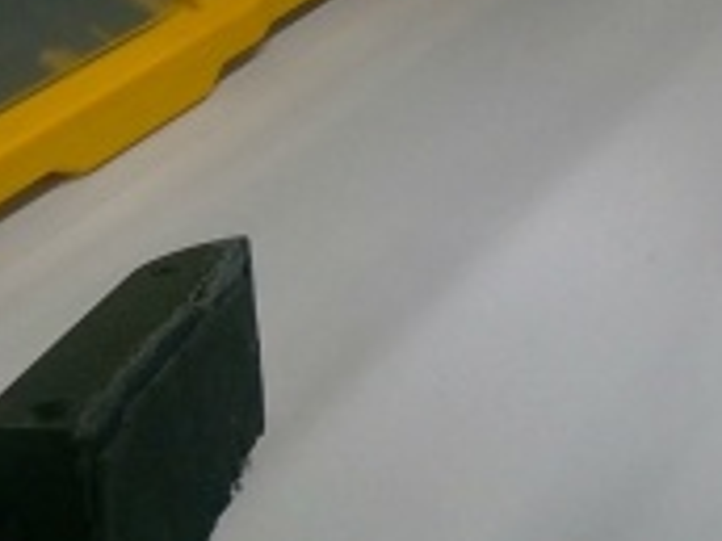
How far apart, point to point, are point (409, 287) and point (711, 144)?
A: 113 millimetres B: 78 millimetres
Answer: A
Which is further off, point (711, 144) or point (329, 475)?
A: point (329, 475) B: point (711, 144)
Answer: B
What's the camera depth reading for point (44, 10)?
A: 277 millimetres B: 164 millimetres
Answer: A
From point (329, 475), how far is point (18, 425)?
A: 166 millimetres B: 238 millimetres C: 80 millimetres D: 115 millimetres
Answer: A
How far is point (18, 425) from where the picture was taken?
A: 68 millimetres B: 36 millimetres
Answer: A
For this image, determine the depth of point (635, 287).
A: 253 millimetres B: 148 millimetres
Answer: A
Can you estimate how far point (635, 287) is from point (44, 10)?
A: 93 millimetres B: 46 millimetres C: 188 millimetres D: 378 millimetres
Answer: C
Checking: how far is point (409, 287) from my camera right now?
A: 261 millimetres B: 388 millimetres
Answer: A
